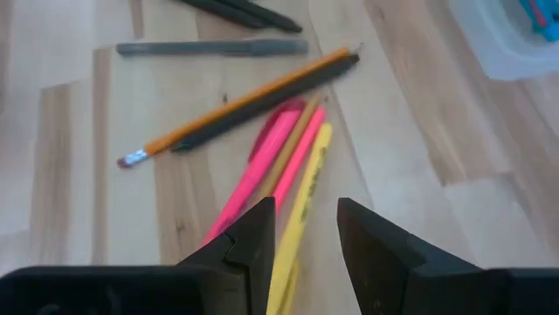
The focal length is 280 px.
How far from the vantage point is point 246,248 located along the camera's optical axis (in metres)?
0.07

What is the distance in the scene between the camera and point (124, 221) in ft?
0.59

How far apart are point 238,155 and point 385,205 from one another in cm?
9.7

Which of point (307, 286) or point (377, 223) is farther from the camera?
point (307, 286)

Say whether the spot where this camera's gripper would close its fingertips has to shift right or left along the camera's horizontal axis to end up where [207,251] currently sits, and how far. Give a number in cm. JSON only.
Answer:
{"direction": "left", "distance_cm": 2.7}

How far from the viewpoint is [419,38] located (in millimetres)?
204

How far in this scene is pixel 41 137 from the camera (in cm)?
20.5

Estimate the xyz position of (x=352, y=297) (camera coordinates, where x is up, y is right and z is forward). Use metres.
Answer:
(-0.075, 0.040, 0.155)

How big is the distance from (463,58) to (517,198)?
99mm

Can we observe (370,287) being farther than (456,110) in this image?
No

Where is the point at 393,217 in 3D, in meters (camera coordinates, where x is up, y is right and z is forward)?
(-0.034, 0.067, 0.166)

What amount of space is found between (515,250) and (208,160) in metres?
0.19

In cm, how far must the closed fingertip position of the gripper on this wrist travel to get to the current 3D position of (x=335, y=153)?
8.0

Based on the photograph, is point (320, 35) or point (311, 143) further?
point (320, 35)

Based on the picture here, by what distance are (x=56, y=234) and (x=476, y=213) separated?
259 millimetres

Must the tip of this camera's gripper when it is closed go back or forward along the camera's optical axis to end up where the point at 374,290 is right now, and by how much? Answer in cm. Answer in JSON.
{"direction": "back", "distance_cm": 3.5}

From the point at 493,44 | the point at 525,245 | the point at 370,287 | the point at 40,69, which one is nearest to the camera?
the point at 370,287

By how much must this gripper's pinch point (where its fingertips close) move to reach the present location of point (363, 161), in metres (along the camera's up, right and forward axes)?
(0.018, 0.042, 0.069)

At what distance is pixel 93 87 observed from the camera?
0.709 feet

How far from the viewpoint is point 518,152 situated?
17.2cm

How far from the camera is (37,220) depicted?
7.27 inches

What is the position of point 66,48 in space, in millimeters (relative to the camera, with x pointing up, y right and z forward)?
(92, -176, 231)

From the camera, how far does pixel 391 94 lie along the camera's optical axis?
19.2 centimetres

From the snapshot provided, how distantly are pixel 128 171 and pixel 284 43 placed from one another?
14.2cm

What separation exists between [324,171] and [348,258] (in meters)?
0.09

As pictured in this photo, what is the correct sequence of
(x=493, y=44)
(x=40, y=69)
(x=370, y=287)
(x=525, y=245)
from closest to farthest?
1. (x=370, y=287)
2. (x=525, y=245)
3. (x=493, y=44)
4. (x=40, y=69)

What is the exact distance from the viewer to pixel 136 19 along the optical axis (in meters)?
0.23
